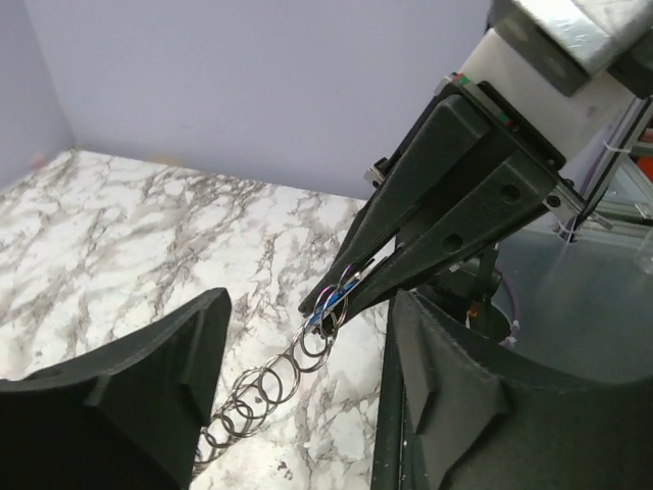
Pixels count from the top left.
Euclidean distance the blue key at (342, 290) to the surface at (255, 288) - 42.1 centimeters.
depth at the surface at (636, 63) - 11.6 centimeters.
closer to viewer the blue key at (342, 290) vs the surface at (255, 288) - The blue key at (342, 290).
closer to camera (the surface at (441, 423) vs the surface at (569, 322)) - The surface at (441, 423).
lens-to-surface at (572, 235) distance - 75.0 centimeters.
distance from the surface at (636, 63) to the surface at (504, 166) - 4.9 centimeters.
